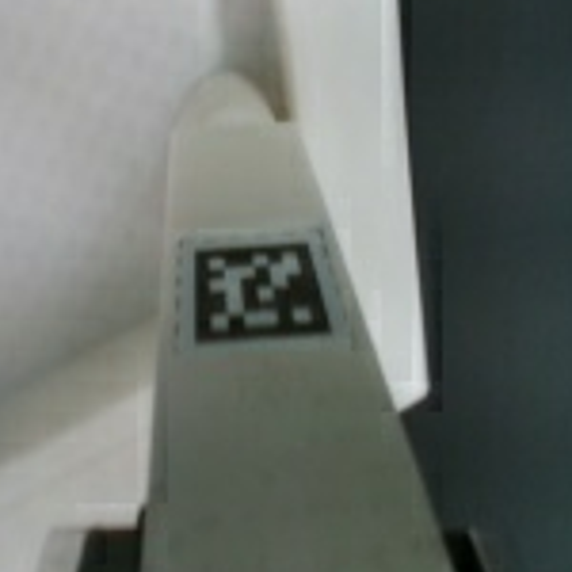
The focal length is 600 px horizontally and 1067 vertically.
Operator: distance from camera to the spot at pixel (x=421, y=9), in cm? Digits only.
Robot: 18.3
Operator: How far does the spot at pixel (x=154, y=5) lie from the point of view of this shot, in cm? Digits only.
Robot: 16.4
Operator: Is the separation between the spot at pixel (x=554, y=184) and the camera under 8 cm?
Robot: No.
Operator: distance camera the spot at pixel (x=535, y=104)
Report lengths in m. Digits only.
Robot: 0.197
